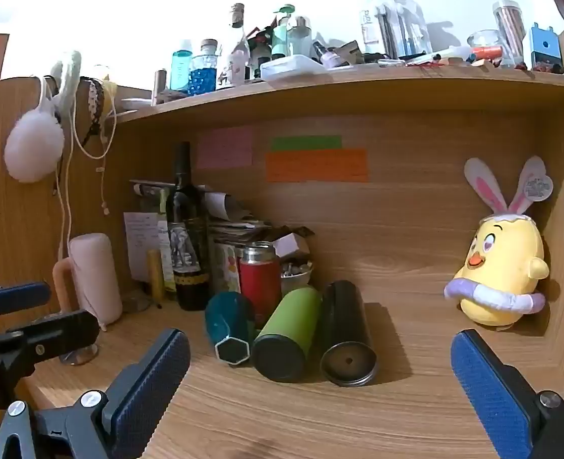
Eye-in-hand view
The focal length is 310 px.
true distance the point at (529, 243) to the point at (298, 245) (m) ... 0.394
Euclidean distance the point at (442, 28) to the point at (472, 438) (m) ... 0.656
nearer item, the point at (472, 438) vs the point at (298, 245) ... point at (472, 438)
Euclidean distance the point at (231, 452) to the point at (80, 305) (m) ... 0.385
